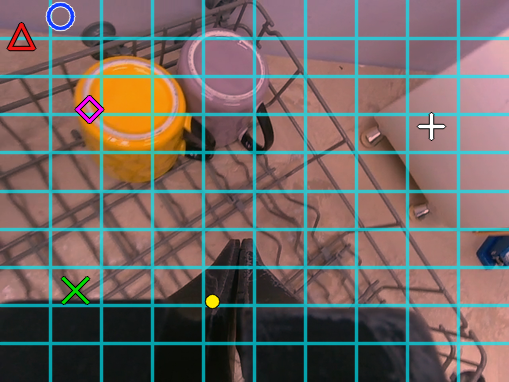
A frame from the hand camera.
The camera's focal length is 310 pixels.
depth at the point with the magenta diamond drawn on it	225 millimetres.
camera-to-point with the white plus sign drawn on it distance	313 millimetres.
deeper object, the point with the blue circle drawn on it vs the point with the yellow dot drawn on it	The point with the blue circle drawn on it.
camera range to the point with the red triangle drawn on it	305 millimetres.
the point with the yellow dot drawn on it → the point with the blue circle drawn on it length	351 millimetres.
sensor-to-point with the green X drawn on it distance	277 millimetres.
